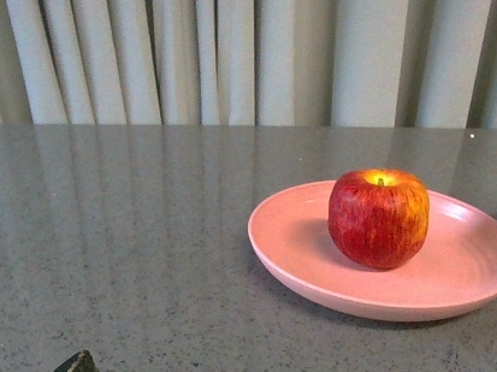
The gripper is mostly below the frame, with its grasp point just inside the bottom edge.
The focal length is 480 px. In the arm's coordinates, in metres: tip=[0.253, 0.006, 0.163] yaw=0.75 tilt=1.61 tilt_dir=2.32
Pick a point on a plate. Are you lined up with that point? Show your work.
Plate: pixel (462, 279)
Where the gripper would land if lowered vertically: below the image
Gap right in the image ≈ 0.146 m
Gap up in the image ≈ 0.210 m
Image right, in the arm's axes = (cos(yaw), sin(yaw)) = (cos(0.75), sin(0.75)) = (0.732, 0.682)
Image up, in the arm's axes = (-sin(yaw), cos(yaw)) = (-0.682, 0.732)
Move = gap right × image right + gap up × image up = 0.146 × (0.732, 0.682) + 0.210 × (-0.682, 0.732) = (-0.036, 0.253) m
Target = tip + move = (0.253, 0.006) + (-0.036, 0.253) = (0.217, 0.259) m
Distance to move = √((-0.036)² + 0.253²) = 0.256 m
Lined up (within 0.02 m)? 0.256 ≥ 0.02, so no
